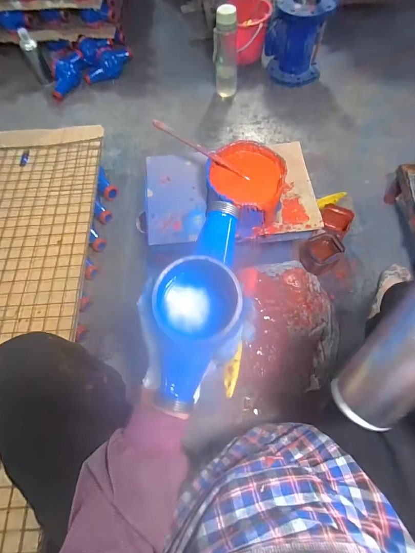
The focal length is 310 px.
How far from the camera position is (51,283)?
0.788 metres

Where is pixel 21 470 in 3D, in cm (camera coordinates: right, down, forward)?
(-21.1, 22.0, 34.8)

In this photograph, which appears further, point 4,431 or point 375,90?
point 375,90

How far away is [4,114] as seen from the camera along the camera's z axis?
45.35 inches

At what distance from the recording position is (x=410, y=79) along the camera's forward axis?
118.5 cm

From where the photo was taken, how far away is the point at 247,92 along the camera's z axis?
3.933ft

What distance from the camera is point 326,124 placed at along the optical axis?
3.640 ft

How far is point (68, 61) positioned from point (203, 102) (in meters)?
0.538

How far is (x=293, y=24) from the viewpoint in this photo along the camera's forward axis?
1042 millimetres

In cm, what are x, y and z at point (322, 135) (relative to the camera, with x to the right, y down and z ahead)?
(40.9, -50.2, 109.5)

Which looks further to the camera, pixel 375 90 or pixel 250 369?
pixel 375 90

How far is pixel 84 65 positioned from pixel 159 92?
0.315 metres

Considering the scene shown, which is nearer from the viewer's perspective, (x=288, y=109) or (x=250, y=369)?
(x=250, y=369)

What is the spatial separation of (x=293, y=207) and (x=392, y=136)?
2.483 feet

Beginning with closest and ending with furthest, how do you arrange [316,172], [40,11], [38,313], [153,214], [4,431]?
[4,431] → [153,214] → [38,313] → [316,172] → [40,11]

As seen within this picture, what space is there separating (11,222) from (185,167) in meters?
0.528

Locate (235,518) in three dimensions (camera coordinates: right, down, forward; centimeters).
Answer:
(3.1, 26.6, 33.7)

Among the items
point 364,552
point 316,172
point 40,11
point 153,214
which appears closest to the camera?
point 364,552

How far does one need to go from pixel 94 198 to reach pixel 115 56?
2.294ft

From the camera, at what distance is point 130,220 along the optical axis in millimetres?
973

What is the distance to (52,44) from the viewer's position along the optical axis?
4.153 feet

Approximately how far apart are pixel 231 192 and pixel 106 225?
1.529ft

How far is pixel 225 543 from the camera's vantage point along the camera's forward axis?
12.18 inches
